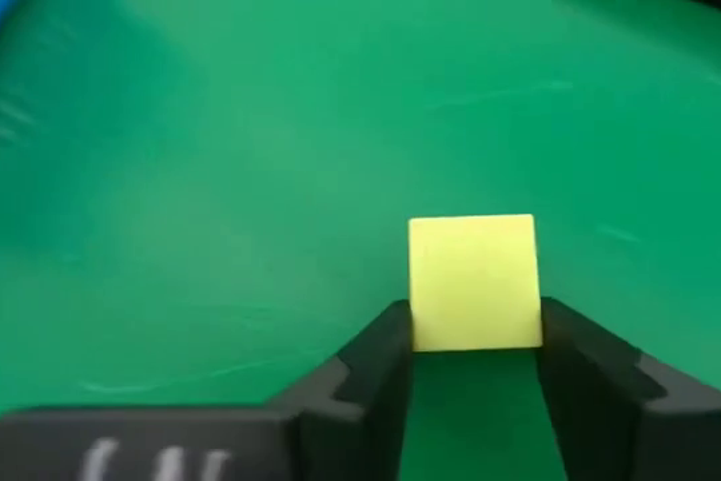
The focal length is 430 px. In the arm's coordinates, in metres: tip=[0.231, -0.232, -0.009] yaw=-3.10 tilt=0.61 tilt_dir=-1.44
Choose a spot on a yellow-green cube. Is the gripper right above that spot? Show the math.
Yellow-green cube: at (474, 279)
Going straight down, the gripper lands at: (465, 315)
Error right in the picture ≈ 0.001 m
Error up in the picture ≈ 0.006 m
Picture right, in the arm's axes = (cos(yaw), sin(yaw)) = (cos(-3.10), sin(-3.10)) = (-0.999, -0.042)
Picture up, in the arm's axes = (-sin(yaw), cos(yaw)) = (0.042, -0.999)
Move = error right × picture right + error up × picture up = 0.001 × (-0.999, -0.042) + 0.006 × (0.042, -0.999) = (-0.001, -0.006) m
Target = tip + move = (0.231, -0.232) + (-0.001, -0.006) = (0.230, -0.238) m
Distance to move = √((-0.001)² + (-0.006)²) = 0.006 m
Lined up (within 0.02 m)? 0.006 < 0.02, so yes
